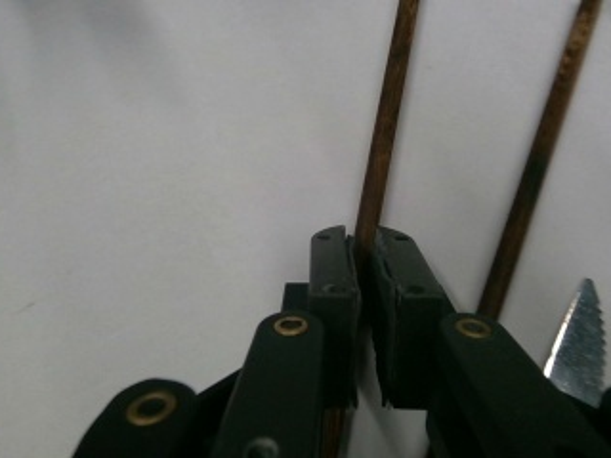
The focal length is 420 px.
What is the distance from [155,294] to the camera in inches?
4.61

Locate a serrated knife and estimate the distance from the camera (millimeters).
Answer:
[577, 334], 102 millimeters

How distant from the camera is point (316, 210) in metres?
0.12

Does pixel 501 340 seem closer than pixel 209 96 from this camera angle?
Yes

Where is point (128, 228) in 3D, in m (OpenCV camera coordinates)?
(-0.053, 0.000, 0.125)

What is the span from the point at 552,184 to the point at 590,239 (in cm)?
1.8

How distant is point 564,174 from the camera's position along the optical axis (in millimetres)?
118

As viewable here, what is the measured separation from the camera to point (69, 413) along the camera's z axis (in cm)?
10.8

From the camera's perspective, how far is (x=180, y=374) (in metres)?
0.11

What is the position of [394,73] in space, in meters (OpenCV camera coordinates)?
(0.029, -0.051, 0.135)

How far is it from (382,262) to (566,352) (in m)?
0.06

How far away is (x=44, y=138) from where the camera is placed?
0.458 ft

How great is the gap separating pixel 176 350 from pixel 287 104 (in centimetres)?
8.2

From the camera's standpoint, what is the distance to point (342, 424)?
96 mm

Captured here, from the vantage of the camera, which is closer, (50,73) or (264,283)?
(264,283)

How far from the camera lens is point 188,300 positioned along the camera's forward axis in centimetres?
11.6

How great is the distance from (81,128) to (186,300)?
7.2cm

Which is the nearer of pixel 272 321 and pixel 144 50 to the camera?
pixel 272 321
